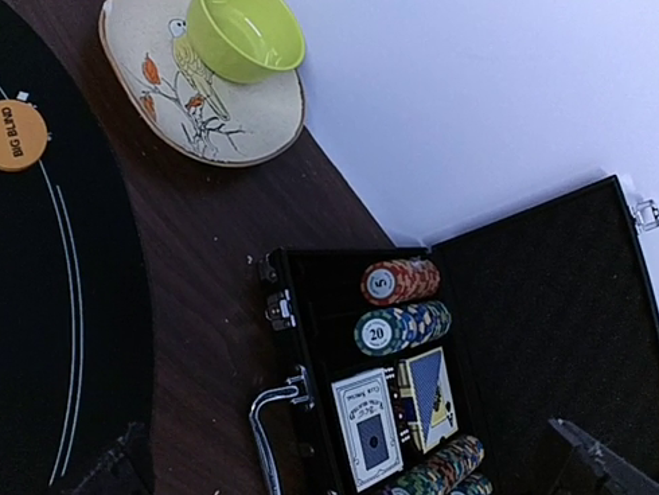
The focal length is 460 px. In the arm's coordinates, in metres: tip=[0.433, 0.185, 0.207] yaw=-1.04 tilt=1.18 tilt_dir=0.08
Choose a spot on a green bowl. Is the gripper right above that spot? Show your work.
Green bowl: at (231, 3)
Spot straight below the gripper: (99, 447)
Error right in the image: about 0.006 m
Error up in the image: about 0.360 m
Image right, in the arm's axes = (cos(yaw), sin(yaw)) = (cos(-1.04), sin(-1.04)) = (0.506, -0.862)
Image up, in the arm's axes = (-sin(yaw), cos(yaw)) = (0.862, 0.506)
Move = error right * image right + error up * image up = 0.006 * (0.506, -0.862) + 0.360 * (0.862, 0.506) = (0.313, 0.177) m
New position = tip + move = (0.433, 0.185) + (0.313, 0.177) = (0.746, 0.362) m
Distance to move = sqrt(0.313^2 + 0.177^2) = 0.360 m
Lined up (within 0.02 m)? 0.360 >= 0.02, so no
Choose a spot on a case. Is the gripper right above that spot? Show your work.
Case: at (554, 335)
Spot straight below the gripper: (99, 447)
Error right in the image: about 0.347 m
Error up in the image: about 0.108 m
Image right, in the arm's axes = (cos(yaw), sin(yaw)) = (cos(-1.04), sin(-1.04)) = (0.506, -0.862)
Image up, in the arm's axes = (-sin(yaw), cos(yaw)) = (0.862, 0.506)
Move = error right * image right + error up * image up = 0.347 * (0.506, -0.862) + 0.108 * (0.862, 0.506) = (0.269, -0.244) m
New position = tip + move = (0.433, 0.185) + (0.269, -0.244) = (0.702, -0.059) m
Distance to move = sqrt(0.269^2 + (-0.244)^2) = 0.363 m
Lined up (within 0.02 m)? 0.363 >= 0.02, so no
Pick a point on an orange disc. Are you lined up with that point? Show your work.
Orange disc: at (10, 133)
Spot straight below the gripper: (99, 447)
Error right in the image: about -0.103 m
Error up in the image: about 0.160 m
Image right, in the arm's axes = (cos(yaw), sin(yaw)) = (cos(-1.04), sin(-1.04)) = (0.506, -0.862)
Image up, in the arm's axes = (-sin(yaw), cos(yaw)) = (0.862, 0.506)
Move = error right * image right + error up * image up = -0.103 * (0.506, -0.862) + 0.160 * (0.862, 0.506) = (0.086, 0.170) m
New position = tip + move = (0.433, 0.185) + (0.086, 0.170) = (0.519, 0.355) m
Distance to move = sqrt(0.086^2 + 0.170^2) = 0.191 m
Lined up (within 0.02 m)? 0.191 >= 0.02, so no
